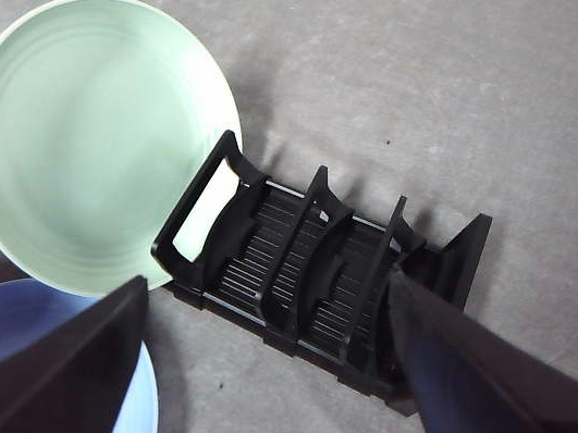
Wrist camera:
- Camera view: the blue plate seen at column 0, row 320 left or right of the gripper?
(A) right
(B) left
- B
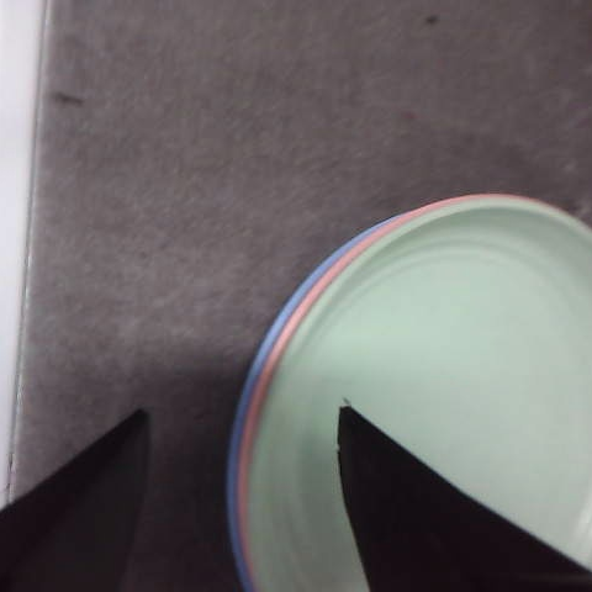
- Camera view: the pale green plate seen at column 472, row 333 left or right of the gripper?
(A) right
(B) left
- A
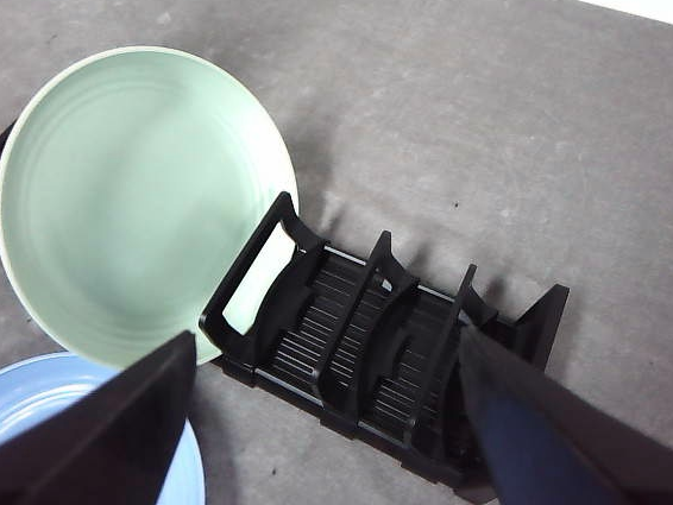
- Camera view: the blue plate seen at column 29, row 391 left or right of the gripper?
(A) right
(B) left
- B
